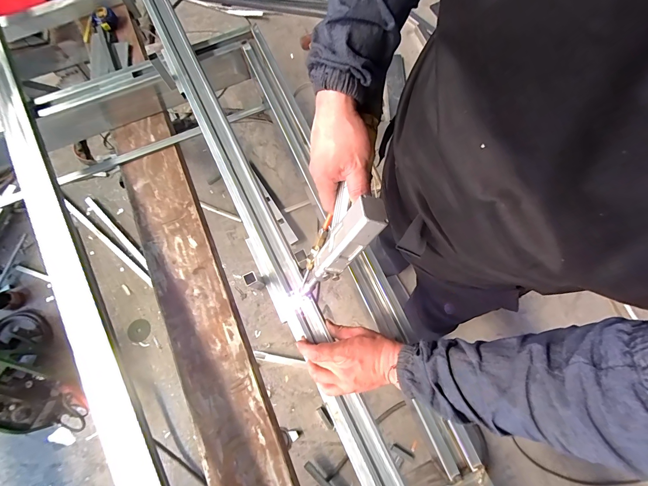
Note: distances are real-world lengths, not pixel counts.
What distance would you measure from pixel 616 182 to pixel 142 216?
819mm

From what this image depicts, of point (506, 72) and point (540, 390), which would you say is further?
point (540, 390)

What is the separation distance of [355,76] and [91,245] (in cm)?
153.8

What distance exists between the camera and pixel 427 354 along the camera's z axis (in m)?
0.401

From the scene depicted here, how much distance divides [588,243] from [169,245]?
0.740 meters

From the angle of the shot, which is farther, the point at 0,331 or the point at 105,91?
the point at 0,331

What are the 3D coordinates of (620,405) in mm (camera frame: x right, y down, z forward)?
(238, 130, 242)

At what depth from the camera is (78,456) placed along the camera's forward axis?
1.148m

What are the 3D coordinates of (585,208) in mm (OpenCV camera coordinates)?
(167, -22, 193)

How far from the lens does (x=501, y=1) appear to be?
0.189m

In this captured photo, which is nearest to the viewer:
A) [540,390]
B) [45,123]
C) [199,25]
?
[540,390]

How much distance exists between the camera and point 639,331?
0.816 ft

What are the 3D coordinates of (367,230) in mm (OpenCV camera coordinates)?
(49, -14, 343)

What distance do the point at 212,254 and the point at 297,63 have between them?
1.408 metres

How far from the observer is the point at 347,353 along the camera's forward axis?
0.438 meters

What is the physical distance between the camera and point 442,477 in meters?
0.501

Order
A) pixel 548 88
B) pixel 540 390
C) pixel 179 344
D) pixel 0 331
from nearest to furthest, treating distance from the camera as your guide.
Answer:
pixel 548 88
pixel 540 390
pixel 179 344
pixel 0 331

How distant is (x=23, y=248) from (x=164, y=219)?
3.922 feet

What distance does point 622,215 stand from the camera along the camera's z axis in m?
0.174

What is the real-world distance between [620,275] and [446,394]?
25.4 centimetres

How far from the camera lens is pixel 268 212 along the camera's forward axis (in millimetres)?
591

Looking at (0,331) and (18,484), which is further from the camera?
(0,331)

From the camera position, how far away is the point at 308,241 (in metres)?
1.383
